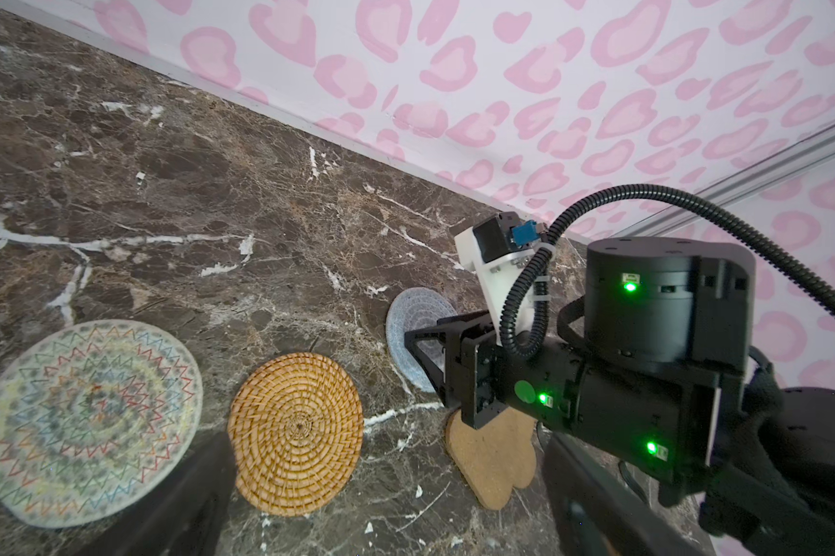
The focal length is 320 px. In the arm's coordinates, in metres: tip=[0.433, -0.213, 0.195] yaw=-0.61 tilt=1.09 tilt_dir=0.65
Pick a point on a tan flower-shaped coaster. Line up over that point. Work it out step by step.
Tan flower-shaped coaster: at (493, 454)
Going straight down, the gripper lands at: (250, 465)
Offset right in the picture ≈ 0.232 m
Offset up in the picture ≈ 0.010 m
Picture right, in the arm's axes = (cos(yaw), sin(yaw)) = (cos(-0.61), sin(-0.61)) = (0.820, -0.573)
Picture up, in the arm's axes = (-sin(yaw), cos(yaw)) = (0.573, 0.820)
Move = offset right × picture right + offset up × picture up = 0.232 × (0.820, -0.573) + 0.010 × (0.573, 0.820) = (0.196, -0.125) m
New position = tip + move = (0.433, -0.213) + (0.196, -0.125) = (0.629, -0.338) m
Distance to move = √(0.196² + (-0.125)²) = 0.232 m
Lined up before the move (within 0.02 m)? 0.232 ≥ 0.02, so no
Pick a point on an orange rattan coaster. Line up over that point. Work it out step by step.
Orange rattan coaster: at (296, 410)
Going straight down, the gripper lands at: (250, 465)
Offset right in the picture ≈ 0.028 m
Offset up in the picture ≈ 0.035 m
Picture right, in the arm's axes = (cos(yaw), sin(yaw)) = (cos(-0.61), sin(-0.61)) = (0.820, -0.573)
Picture up, in the arm's axes = (-sin(yaw), cos(yaw)) = (0.573, 0.820)
Move = offset right × picture right + offset up × picture up = 0.028 × (0.820, -0.573) + 0.035 × (0.573, 0.820) = (0.043, 0.013) m
New position = tip + move = (0.433, -0.213) + (0.043, 0.013) = (0.476, -0.200) m
Distance to move = √(0.043² + 0.013²) = 0.045 m
Lined up before the move (within 0.02 m)? 0.045 ≥ 0.02, so no
